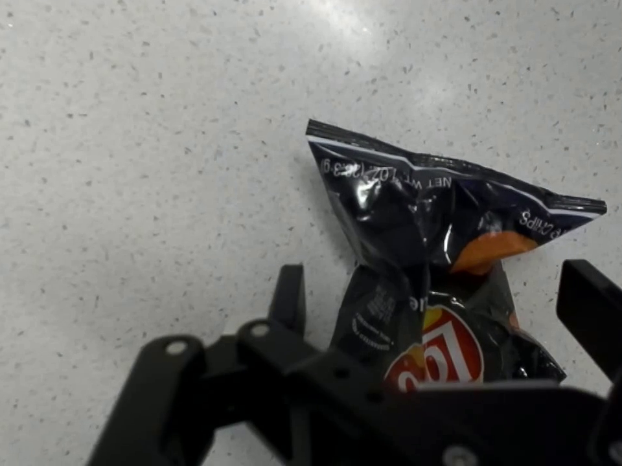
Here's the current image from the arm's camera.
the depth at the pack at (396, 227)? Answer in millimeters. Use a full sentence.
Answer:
In camera coordinates, the pack at (396, 227) has a depth of 183 mm.
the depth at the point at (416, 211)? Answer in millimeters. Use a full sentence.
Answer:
In camera coordinates, the point at (416, 211) has a depth of 182 mm.
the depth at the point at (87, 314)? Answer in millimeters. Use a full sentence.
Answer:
In camera coordinates, the point at (87, 314) has a depth of 253 mm.
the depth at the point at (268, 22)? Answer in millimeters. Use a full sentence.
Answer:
In camera coordinates, the point at (268, 22) has a depth of 233 mm.
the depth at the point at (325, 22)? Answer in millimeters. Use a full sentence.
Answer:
In camera coordinates, the point at (325, 22) has a depth of 233 mm.
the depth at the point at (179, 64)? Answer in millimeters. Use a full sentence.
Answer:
In camera coordinates, the point at (179, 64) has a depth of 235 mm.
